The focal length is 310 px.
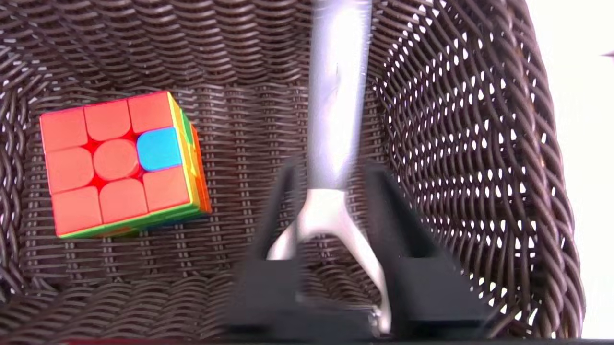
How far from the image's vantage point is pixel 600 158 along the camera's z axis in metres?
0.248

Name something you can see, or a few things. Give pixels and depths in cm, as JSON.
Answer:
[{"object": "peeler", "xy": [336, 120], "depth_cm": 10.8}, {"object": "puzzle cube", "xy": [120, 162], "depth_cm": 13.7}]

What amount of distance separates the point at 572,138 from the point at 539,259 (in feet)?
0.638

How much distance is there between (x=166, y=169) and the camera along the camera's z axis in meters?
0.139

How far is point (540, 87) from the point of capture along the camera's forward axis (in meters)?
0.126

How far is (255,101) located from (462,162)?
5.29 inches

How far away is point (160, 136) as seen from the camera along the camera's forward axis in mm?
141

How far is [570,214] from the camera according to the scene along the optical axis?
0.119 m

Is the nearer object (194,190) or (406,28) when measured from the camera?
(194,190)

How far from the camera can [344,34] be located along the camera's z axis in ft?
0.339

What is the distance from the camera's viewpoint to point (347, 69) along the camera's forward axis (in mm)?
106

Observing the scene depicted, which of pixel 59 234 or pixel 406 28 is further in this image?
pixel 406 28

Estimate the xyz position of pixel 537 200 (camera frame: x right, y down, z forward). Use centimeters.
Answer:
(9.0, 1.0, 11.9)

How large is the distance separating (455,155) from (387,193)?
80mm

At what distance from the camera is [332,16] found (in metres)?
0.103

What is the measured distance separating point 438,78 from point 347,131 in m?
0.092

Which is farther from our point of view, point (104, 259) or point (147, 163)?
point (104, 259)

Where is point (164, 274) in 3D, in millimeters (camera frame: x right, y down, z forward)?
(-85, 60, 185)
